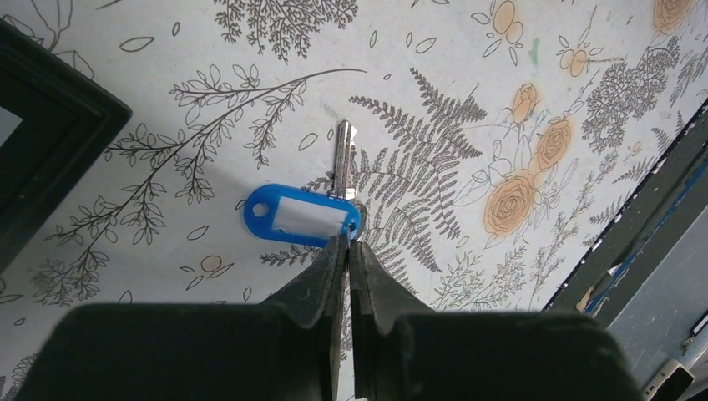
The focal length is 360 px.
**Question:** teleop here, will the bright blue plastic tag fit between the pads at 0.049 m open?
**Answer:** yes

**Question:** Camera-to-bright blue plastic tag range? (in metres)
**Answer:** 0.147 m

